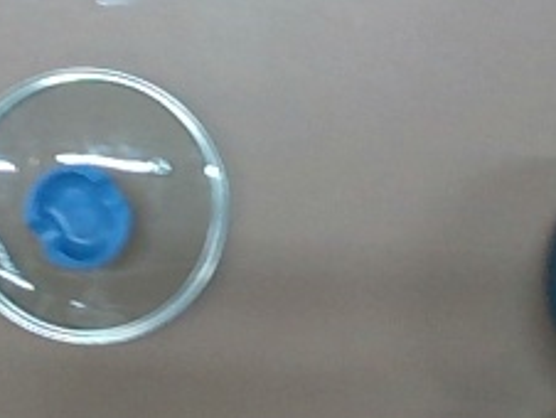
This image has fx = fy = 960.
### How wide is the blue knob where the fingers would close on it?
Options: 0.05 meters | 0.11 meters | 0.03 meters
0.05 meters

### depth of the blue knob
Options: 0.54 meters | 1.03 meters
0.54 meters

